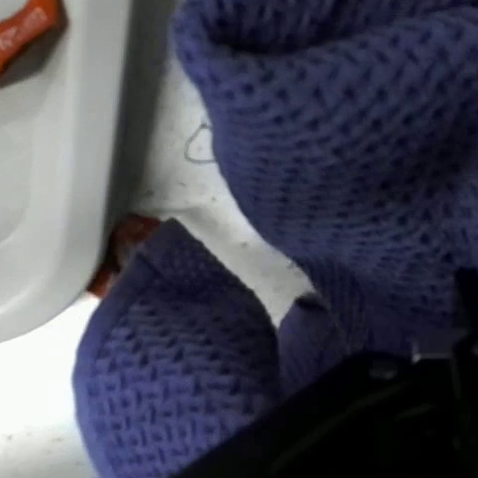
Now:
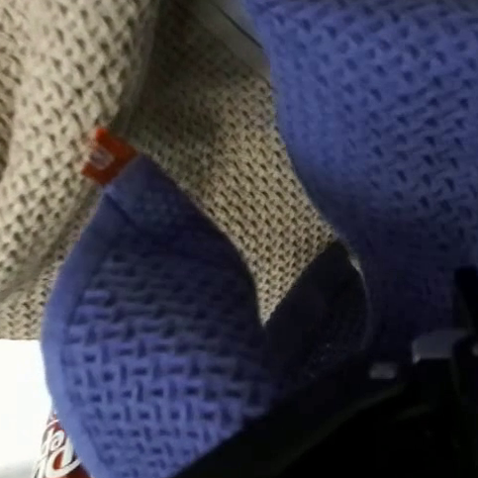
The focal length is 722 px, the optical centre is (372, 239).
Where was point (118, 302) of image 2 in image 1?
moved
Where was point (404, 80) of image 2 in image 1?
moved
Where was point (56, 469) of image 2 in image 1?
out of view
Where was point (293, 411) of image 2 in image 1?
on the gripper
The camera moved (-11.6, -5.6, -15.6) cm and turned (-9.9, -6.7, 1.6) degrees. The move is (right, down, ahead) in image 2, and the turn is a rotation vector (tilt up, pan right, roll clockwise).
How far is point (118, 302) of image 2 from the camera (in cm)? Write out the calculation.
In image 1: it moved, so can't triangulate
Estimated depth ≈ 14.2 cm
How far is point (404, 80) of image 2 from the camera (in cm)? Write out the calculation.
In image 1: it moved, so can't triangulate
Estimated depth ≈ 14.3 cm
